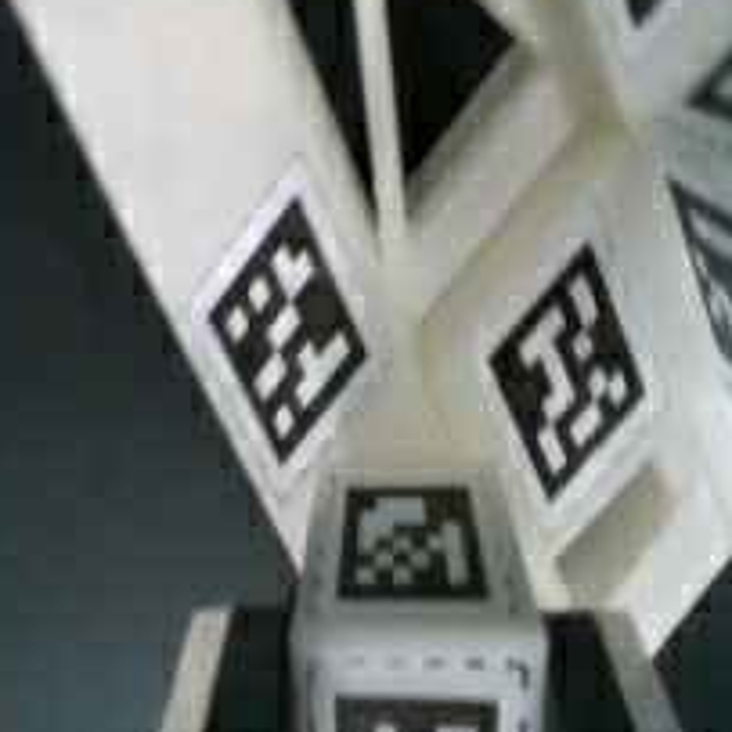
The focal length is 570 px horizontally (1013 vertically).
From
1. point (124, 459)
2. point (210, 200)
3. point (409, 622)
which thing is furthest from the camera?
point (124, 459)

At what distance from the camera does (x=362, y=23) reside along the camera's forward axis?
0.098m

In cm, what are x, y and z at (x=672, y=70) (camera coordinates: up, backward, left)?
(2.6, -8.8, -4.8)

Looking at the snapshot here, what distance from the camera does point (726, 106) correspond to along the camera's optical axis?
0.076m

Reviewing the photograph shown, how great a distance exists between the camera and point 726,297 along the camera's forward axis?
0.267ft

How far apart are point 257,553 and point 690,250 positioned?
16.7cm

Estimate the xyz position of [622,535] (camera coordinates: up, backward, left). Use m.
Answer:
(-0.033, -0.197, -0.088)

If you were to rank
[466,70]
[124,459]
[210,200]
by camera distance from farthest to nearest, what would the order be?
[124,459], [466,70], [210,200]

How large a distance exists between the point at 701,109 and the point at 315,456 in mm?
68

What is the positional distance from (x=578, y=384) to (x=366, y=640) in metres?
0.051

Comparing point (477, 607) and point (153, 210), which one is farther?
point (153, 210)

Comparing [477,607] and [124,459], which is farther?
[124,459]

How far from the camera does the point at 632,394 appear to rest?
100 millimetres

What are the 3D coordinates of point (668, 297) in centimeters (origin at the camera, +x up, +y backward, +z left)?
(0.7, -9.6, -5.1)

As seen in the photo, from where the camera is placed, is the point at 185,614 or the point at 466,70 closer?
the point at 466,70

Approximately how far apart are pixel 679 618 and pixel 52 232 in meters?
0.236

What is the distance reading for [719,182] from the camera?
71 mm

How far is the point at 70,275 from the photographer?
198 millimetres

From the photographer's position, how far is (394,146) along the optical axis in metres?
0.100

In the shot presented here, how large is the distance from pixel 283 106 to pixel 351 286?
0.79 inches

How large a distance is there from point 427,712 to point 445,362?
39mm

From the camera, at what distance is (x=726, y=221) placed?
0.073 meters

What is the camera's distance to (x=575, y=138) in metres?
0.098
